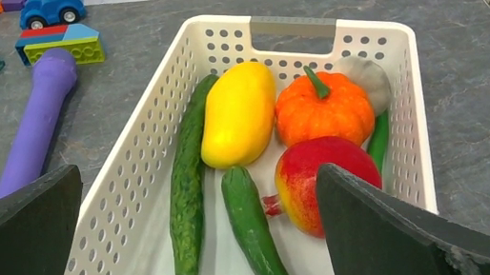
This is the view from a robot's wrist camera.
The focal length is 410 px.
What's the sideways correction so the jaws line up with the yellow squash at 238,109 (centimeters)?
3.3 centimeters right.

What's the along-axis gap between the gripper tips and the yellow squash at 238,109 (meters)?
0.151 meters.

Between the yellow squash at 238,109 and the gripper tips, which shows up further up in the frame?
The yellow squash at 238,109.

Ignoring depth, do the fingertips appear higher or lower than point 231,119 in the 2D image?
Lower.

